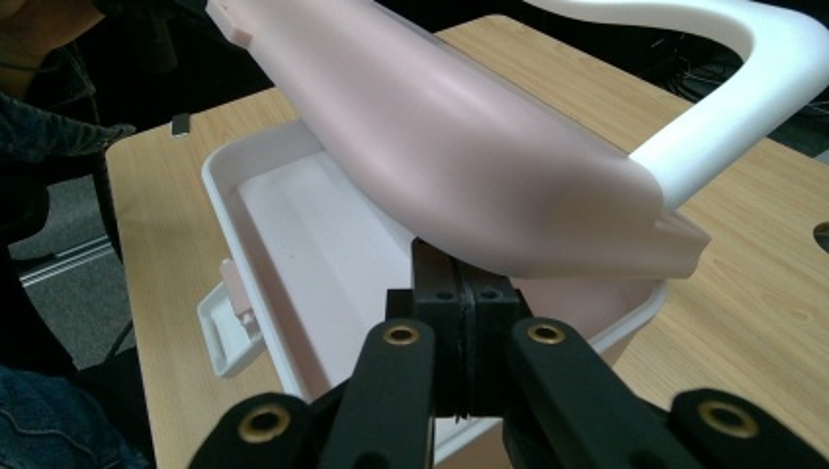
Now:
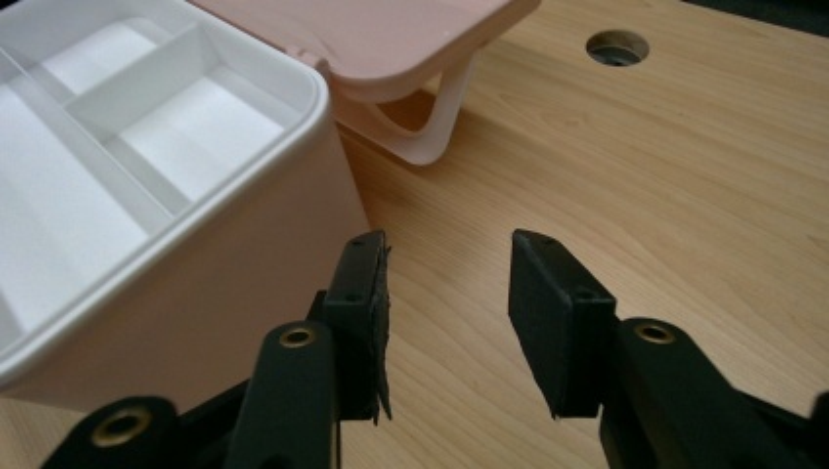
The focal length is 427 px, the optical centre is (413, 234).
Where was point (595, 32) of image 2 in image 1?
[823, 220]
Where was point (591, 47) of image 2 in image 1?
[815, 233]
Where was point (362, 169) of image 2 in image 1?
hidden
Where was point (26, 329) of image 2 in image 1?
hidden
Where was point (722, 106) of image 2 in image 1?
out of view
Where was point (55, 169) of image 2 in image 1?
[360, 252]
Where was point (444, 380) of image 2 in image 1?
out of view
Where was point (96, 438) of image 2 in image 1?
on the gripper
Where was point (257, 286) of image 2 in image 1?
hidden
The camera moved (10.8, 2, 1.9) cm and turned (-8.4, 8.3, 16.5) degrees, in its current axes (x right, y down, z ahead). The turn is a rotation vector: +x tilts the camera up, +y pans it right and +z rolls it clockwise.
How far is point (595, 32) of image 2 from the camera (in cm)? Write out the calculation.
Match in image 1: (823, 220)
Lens distortion: small
With the camera's turn undone = (823, 220) rotated by (8.4, -8.3, -16.5) degrees = (703, 64)
Shift in x = 703 - 595 = 108 px
Pixels from centre = 703 - 413 = 290 px
Depth = (focal length × move right - pixels from centre × move ahead) / shift = (427 × 10.8 - 290 × 1.9) / 108 = (4611.6 - 551) / 108 = 4060.6 / 108 = 37.6 cm
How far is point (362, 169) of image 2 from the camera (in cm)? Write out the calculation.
Match in image 1: hidden, so can't triangulate
Depth by eye ≈ 31.5 cm
